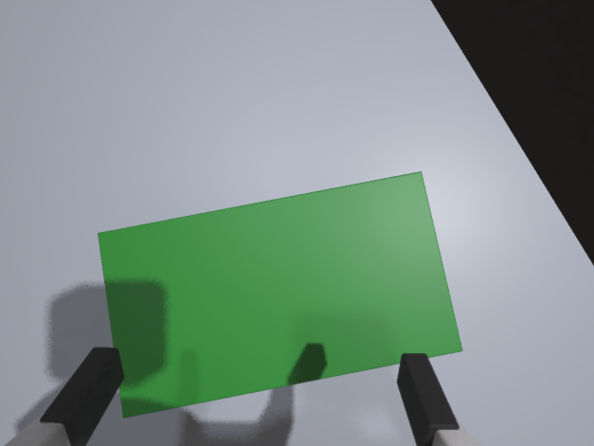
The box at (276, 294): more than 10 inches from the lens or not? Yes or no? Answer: no
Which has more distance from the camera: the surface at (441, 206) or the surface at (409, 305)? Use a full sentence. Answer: Out of the surface at (409, 305) and the surface at (441, 206), the one further from the camera is the surface at (441, 206).
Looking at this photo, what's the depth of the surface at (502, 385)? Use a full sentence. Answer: From where the picture was taken, the surface at (502, 385) is about 7.8 inches away.
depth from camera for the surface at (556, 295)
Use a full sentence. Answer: From the viewpoint of this photo, the surface at (556, 295) is 8.0 inches away.
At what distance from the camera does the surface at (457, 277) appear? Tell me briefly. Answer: The surface at (457, 277) sits 8.0 inches from the camera.
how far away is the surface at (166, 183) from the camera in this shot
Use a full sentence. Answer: The camera sees the surface at (166, 183) at a depth of 8.3 inches.
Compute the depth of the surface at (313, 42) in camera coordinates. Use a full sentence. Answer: The surface at (313, 42) has a depth from the camera of 8.6 inches.
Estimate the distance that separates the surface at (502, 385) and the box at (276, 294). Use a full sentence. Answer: The box at (276, 294) lies at a distance from the surface at (502, 385) of about 5.4 inches.
